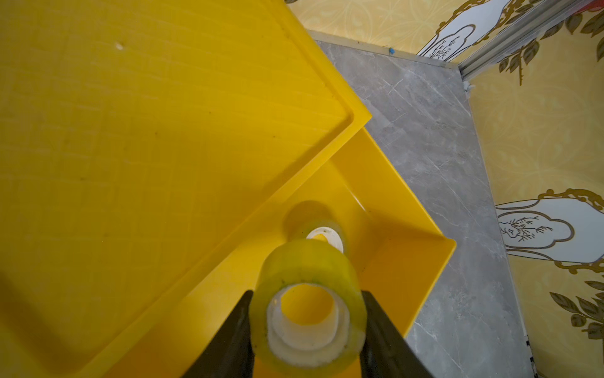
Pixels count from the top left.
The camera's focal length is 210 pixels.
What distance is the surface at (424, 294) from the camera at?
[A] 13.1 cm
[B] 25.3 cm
[A] 13.1 cm
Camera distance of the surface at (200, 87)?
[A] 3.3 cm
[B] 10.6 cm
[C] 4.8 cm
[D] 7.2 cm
[B] 10.6 cm
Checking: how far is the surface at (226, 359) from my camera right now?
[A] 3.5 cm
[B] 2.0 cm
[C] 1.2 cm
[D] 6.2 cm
[D] 6.2 cm
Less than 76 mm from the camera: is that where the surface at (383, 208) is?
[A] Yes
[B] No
[B] No
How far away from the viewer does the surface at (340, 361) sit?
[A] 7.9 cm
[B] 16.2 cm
[A] 7.9 cm
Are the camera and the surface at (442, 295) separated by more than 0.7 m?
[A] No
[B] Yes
[A] No
